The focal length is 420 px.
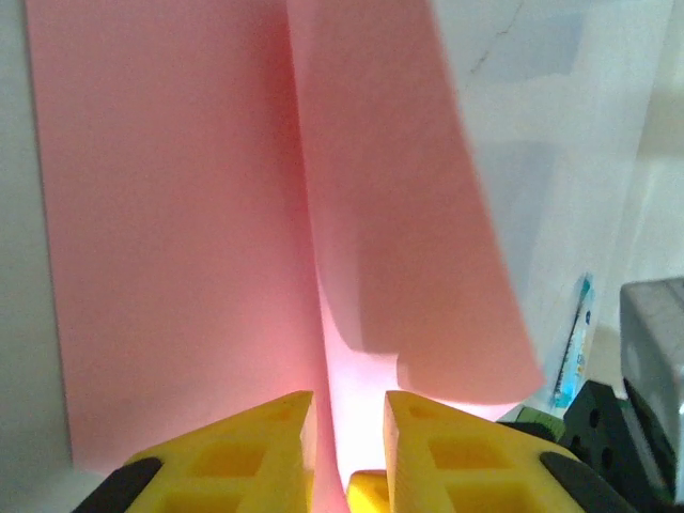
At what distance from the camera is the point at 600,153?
1.280ft

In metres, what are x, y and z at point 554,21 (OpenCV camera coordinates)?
(0.119, -0.132, 0.235)

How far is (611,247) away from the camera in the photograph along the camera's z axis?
558 mm

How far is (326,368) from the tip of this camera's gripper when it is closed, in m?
0.044

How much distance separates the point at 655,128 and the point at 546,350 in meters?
0.437

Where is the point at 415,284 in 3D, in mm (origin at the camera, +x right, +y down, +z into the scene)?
(20, 8, 113)

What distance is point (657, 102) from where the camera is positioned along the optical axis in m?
0.599

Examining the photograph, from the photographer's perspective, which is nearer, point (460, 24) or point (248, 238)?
point (248, 238)

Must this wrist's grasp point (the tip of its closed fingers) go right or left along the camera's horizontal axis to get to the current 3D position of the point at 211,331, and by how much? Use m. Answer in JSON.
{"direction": "left", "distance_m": 0.033}

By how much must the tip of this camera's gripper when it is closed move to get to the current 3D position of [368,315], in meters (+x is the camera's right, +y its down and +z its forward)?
(0.006, -0.018, 0.024)

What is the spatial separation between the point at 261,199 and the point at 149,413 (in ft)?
0.182

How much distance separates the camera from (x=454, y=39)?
0.519 feet

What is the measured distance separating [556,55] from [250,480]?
0.279 m

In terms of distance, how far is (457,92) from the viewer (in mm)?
168

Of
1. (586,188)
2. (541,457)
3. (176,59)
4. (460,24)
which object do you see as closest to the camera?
(541,457)

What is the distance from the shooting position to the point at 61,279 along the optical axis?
7.5cm

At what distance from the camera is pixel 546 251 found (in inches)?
12.43

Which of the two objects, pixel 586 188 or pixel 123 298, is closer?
pixel 123 298

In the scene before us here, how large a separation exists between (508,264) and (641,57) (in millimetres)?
375

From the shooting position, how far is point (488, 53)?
0.182 metres

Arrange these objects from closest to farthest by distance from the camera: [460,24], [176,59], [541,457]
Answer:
[541,457] → [176,59] → [460,24]

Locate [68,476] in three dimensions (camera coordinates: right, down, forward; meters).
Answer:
(-0.054, 0.044, 0.082)

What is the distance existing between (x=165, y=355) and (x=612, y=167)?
50.5 centimetres

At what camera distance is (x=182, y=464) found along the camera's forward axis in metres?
0.062

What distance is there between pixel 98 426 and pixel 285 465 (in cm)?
4.7

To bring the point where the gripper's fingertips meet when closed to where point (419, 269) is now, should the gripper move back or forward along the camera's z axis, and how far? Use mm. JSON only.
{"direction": "forward", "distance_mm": 19}

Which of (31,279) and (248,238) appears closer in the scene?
(31,279)
